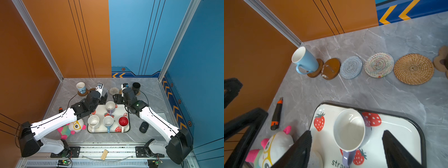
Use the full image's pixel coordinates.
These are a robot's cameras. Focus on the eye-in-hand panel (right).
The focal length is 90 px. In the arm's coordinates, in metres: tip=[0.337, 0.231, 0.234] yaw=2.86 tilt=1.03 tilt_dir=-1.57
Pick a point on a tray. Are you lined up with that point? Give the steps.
Tray: pixel (403, 123)
Spot straight below the gripper: (380, 135)
Gap right in the image ≈ 0.066 m
Gap up in the image ≈ 0.025 m
Image right, in the arm's axes = (cos(yaw), sin(yaw)) = (cos(2.86), sin(2.86)) = (-0.961, 0.278)
Image up, in the arm's axes = (-sin(yaw), cos(yaw)) = (-0.278, -0.961)
Move = gap right × image right + gap up × image up = 0.066 × (-0.961, 0.278) + 0.025 × (-0.278, -0.961) = (-0.070, -0.006) m
Goal = tip + move = (0.337, 0.231) + (-0.070, -0.006) = (0.267, 0.225) m
Distance to move = √((-0.070)² + (-0.006)²) = 0.070 m
Lined up (within 0.02 m)? 0.070 ≥ 0.02, so no
